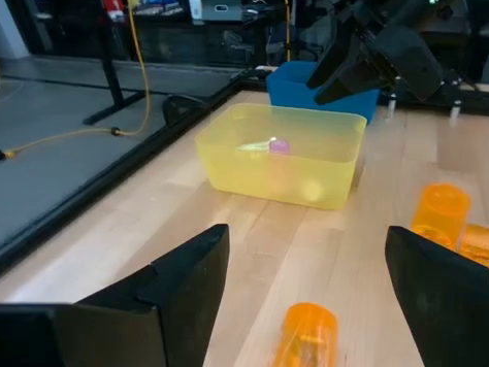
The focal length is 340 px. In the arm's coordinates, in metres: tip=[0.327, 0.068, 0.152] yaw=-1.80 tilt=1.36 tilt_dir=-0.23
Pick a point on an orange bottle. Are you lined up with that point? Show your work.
Orange bottle: pixel (302, 332)
Going straight down, the gripper lands: below the image
Gap right in the image ≈ 0.007 m
Gap up in the image ≈ 0.060 m
Image right, in the arm's axes = (cos(yaw), sin(yaw)) = (cos(-1.80), sin(-1.80)) = (-0.227, -0.974)
Image up, in the arm's axes = (-sin(yaw), cos(yaw)) = (0.974, -0.227)
Move = gap right × image right + gap up × image up = 0.007 × (-0.227, -0.974) + 0.060 × (0.974, -0.227) = (0.057, -0.020) m
Target = tip + move = (0.327, 0.068) + (0.057, -0.020) = (0.384, 0.048) m
Length of the move = √(0.057² + (-0.020)²) = 0.060 m
Lined up (within 0.02 m)? 0.060 ≥ 0.02, so no
